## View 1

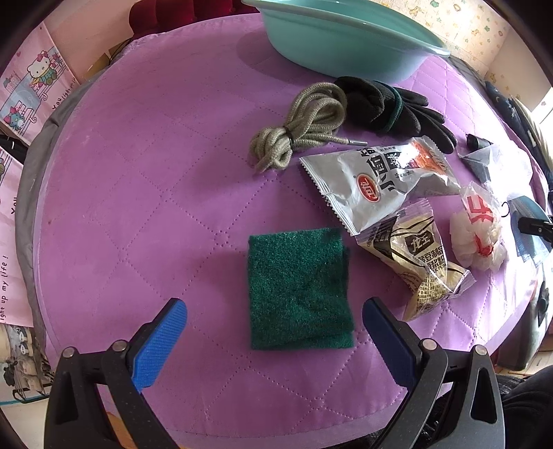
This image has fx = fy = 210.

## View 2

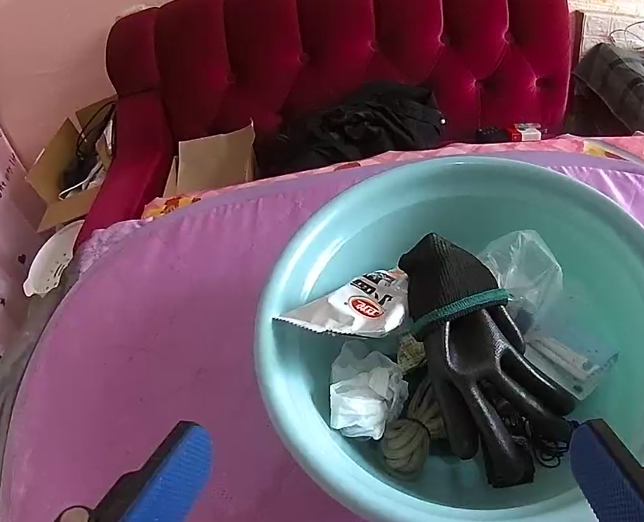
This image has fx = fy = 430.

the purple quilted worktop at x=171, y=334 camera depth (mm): 372
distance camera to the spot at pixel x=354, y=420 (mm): 236
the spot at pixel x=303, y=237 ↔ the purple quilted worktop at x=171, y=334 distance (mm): 170
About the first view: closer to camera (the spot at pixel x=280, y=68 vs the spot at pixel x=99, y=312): spot at pixel x=99, y=312
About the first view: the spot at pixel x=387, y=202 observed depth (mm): 129
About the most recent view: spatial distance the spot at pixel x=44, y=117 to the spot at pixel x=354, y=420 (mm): 1522
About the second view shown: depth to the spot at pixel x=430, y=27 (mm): 954
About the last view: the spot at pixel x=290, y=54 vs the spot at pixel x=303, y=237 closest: spot at pixel x=303, y=237
